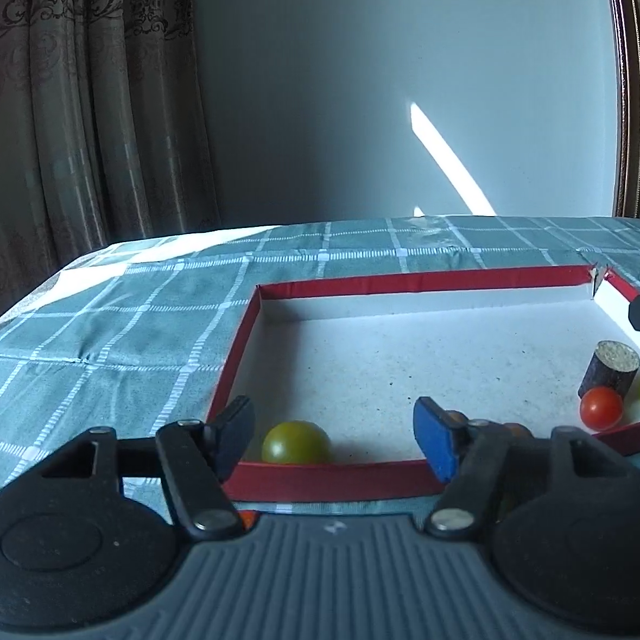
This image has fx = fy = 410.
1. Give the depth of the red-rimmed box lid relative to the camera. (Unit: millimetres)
170 mm
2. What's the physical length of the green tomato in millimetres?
33 mm
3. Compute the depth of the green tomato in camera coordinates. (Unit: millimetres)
181 mm
